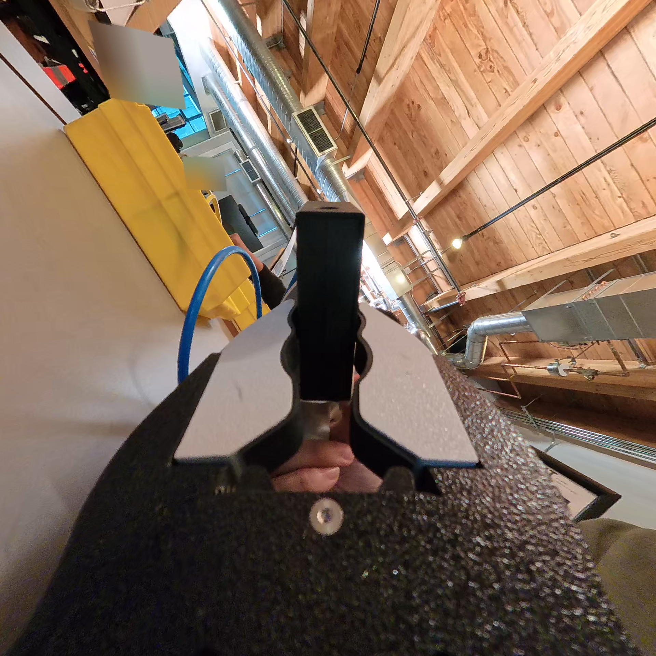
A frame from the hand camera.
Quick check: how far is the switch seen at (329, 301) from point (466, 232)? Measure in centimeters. Around 392.6 cm.
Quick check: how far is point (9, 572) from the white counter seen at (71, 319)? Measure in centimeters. Around 11.4 cm.
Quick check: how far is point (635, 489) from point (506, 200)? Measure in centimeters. Around 276.7 cm.
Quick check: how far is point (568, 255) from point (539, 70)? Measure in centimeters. Around 132.8 cm.
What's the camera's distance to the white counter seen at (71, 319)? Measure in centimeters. Around 14.2 cm.
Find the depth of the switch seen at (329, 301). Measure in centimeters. Around 10.8 cm.
